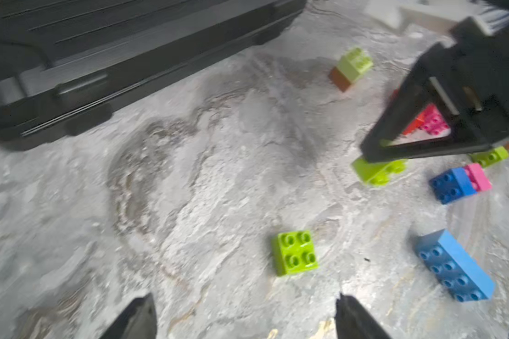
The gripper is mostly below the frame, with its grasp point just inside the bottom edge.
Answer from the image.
Robot hand: nearer to the black plastic case at (x=61, y=24) or to the long blue lego brick at (x=453, y=265)?
black plastic case

Lateral offset, tool tip to the lime green lego brick at (x=291, y=244)? Give it in cm.
right 3.8

Estimate the distance between the camera and the lime green lego brick at (x=291, y=244). Give it in cm.
26.3

